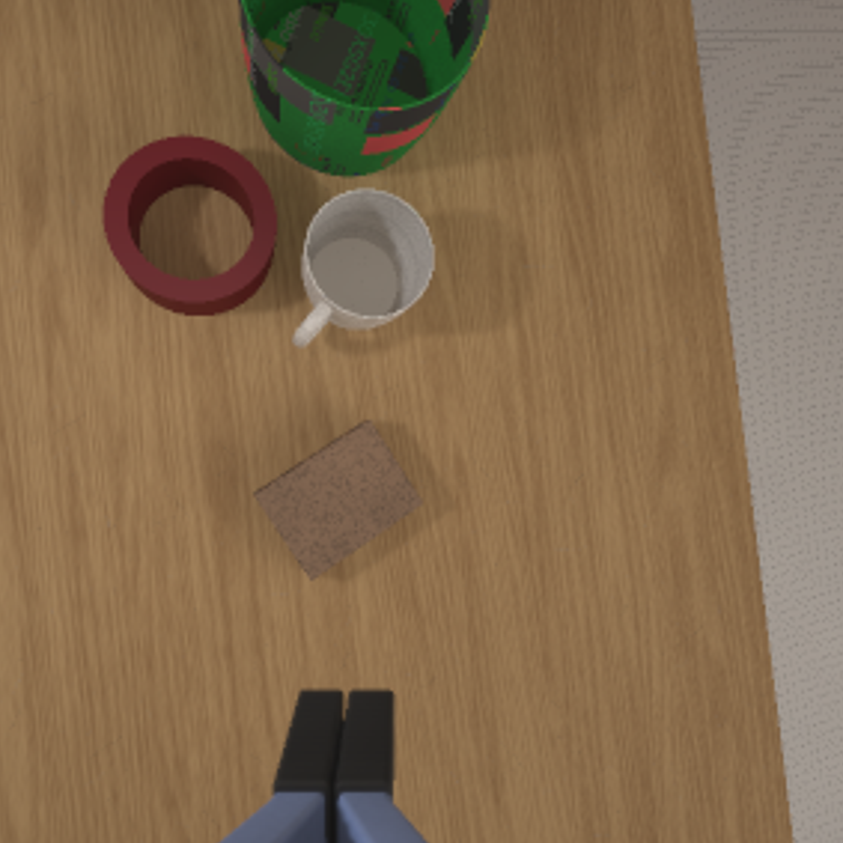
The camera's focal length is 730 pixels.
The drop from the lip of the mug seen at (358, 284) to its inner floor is 0.077 metres.
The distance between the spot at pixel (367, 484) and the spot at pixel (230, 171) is 0.218 metres.
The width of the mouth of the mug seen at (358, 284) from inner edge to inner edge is 0.077 metres.
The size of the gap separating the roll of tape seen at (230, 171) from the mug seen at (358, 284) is 0.019 metres.
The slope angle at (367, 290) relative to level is 0°.
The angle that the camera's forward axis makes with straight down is 13°.
